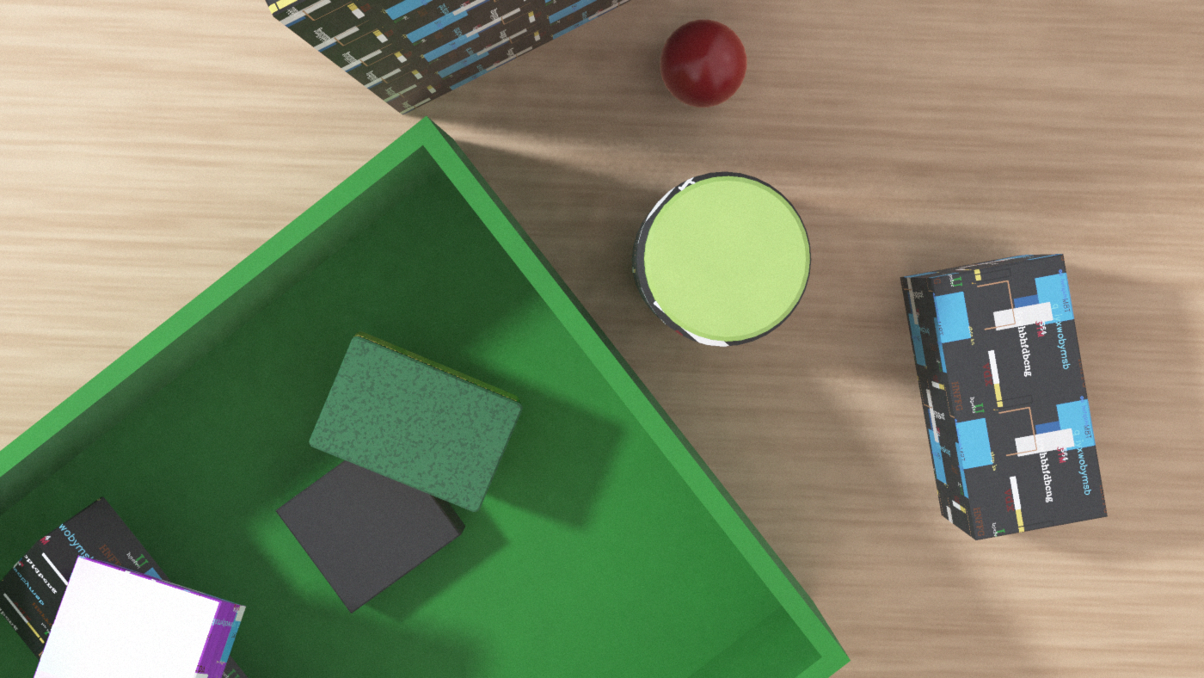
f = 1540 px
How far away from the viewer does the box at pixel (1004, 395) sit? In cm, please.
71.4 centimeters

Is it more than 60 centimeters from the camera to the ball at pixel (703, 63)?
yes

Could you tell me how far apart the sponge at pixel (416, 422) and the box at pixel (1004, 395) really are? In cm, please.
27.4 centimeters

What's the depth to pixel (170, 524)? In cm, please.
78.9 centimeters

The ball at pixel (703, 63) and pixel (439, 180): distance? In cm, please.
14.7 centimeters

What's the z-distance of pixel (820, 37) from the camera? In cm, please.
78.0 centimeters

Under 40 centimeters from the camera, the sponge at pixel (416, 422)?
no

